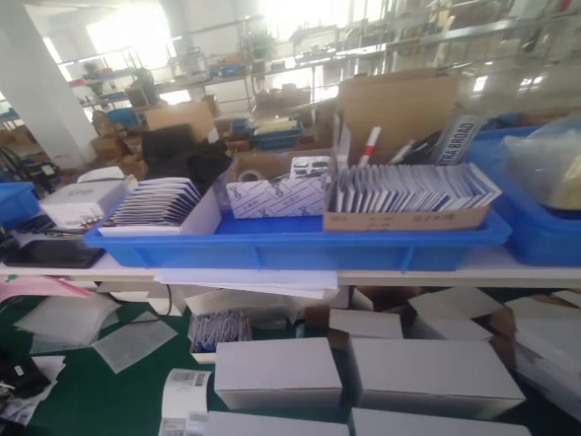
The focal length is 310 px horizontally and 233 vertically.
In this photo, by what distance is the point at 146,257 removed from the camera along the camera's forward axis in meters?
0.363

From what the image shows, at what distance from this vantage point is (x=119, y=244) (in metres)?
0.344

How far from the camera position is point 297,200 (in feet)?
1.491

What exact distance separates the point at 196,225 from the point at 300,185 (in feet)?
0.511

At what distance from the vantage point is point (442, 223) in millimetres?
308

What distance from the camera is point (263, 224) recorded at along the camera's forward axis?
0.462 m

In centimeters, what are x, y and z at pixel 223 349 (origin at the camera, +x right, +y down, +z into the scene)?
(-12.9, 34.9, 57.3)

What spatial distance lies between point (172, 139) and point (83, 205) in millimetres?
196

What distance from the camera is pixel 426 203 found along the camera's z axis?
12.02 inches

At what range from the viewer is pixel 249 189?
0.442 m

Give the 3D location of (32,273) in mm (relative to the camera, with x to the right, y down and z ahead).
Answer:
(-403, 113, 407)

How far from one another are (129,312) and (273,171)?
74.4 centimetres

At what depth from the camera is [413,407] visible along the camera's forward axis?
535 mm

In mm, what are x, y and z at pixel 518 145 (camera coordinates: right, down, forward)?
(251, -105, 453)

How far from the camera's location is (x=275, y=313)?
2.681 feet
